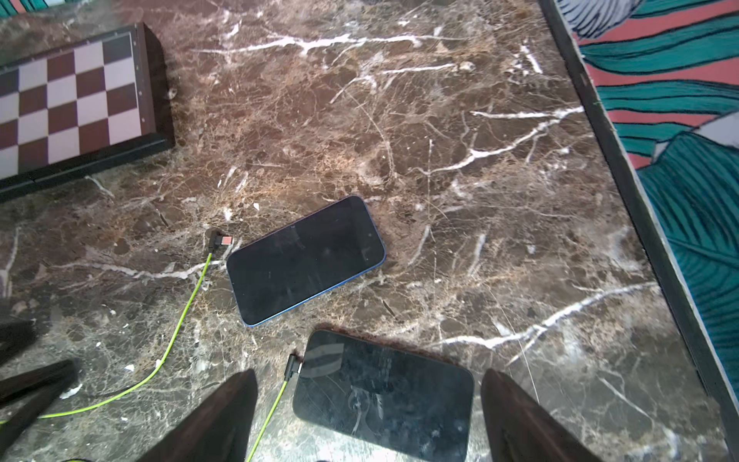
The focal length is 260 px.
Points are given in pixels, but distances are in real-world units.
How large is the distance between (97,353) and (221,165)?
20.6cm

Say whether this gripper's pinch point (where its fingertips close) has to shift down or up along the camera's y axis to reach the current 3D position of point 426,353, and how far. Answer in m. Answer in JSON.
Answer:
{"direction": "down", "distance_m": 0.047}

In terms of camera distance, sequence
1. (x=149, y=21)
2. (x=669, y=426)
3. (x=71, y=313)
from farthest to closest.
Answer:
(x=149, y=21)
(x=71, y=313)
(x=669, y=426)

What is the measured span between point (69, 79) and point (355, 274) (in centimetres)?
36.8

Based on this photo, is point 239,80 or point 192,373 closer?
point 192,373

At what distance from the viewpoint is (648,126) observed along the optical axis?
284mm

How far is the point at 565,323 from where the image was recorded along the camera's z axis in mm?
233

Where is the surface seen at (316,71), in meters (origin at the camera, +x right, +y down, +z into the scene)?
(-0.058, -0.183, 0.304)

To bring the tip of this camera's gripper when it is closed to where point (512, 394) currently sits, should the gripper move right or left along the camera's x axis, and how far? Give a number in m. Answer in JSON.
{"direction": "right", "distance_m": 0.043}

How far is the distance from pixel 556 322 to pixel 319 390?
0.219 meters

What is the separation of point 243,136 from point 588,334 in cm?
38.9

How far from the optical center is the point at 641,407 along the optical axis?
8.51 inches

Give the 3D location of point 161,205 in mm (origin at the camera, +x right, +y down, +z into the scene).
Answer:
(-219, -32, 277)

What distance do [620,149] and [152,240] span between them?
542 millimetres

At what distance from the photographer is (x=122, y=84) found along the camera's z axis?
0.906ft

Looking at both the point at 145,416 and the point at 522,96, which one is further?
the point at 522,96

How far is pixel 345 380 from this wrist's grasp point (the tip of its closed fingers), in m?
0.147

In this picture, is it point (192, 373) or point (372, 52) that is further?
point (372, 52)

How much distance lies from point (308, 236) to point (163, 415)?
0.648 ft

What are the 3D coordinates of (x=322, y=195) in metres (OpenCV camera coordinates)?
(-0.046, -0.041, 0.270)

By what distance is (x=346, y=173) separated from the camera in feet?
0.901

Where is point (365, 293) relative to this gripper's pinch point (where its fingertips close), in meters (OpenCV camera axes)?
(-0.001, -0.001, 0.152)

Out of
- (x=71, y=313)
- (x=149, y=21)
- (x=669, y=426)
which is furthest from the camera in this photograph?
(x=149, y=21)

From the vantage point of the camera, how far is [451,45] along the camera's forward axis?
30.3cm

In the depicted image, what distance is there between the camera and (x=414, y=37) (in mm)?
308

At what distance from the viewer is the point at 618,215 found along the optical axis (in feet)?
0.826

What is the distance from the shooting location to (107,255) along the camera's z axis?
0.267m
